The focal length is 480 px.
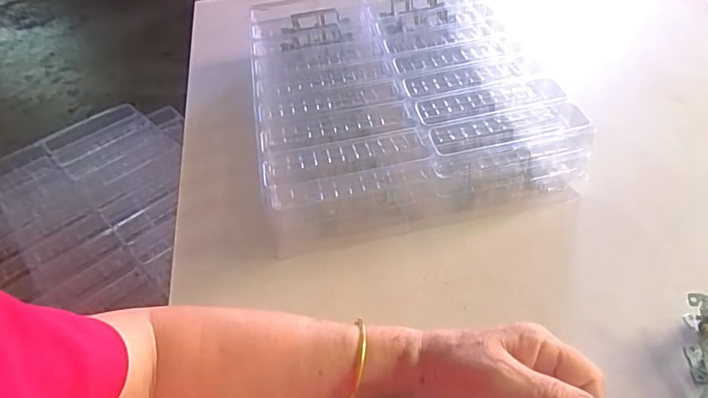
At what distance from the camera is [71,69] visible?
8.419 ft

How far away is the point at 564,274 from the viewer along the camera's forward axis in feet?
1.480

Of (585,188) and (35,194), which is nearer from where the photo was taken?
(585,188)

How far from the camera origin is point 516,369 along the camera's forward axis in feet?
0.973

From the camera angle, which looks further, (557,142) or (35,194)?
(35,194)

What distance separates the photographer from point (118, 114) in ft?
3.258

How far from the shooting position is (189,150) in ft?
2.181

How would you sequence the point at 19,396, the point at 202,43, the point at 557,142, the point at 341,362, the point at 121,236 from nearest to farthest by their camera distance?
the point at 19,396 < the point at 341,362 < the point at 557,142 < the point at 121,236 < the point at 202,43

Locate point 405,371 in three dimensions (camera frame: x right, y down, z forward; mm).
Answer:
(38, 124, 342)

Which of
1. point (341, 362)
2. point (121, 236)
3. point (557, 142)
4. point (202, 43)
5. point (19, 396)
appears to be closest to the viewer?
point (19, 396)

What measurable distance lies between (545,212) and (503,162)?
0.076 metres

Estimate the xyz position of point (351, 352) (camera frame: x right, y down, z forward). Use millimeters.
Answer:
(-1, 113, 354)

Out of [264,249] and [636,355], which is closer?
[636,355]

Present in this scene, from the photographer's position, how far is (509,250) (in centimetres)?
47.6

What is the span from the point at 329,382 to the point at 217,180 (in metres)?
0.340

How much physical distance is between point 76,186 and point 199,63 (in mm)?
303

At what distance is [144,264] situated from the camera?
71.2 cm

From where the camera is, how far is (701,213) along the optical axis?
493 millimetres

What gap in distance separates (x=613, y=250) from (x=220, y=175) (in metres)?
0.462

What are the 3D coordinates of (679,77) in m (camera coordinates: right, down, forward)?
(0.472, -0.177, 0.666)

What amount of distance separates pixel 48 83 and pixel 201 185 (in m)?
2.255

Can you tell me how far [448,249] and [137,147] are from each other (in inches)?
26.47

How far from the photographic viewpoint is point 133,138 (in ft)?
3.114
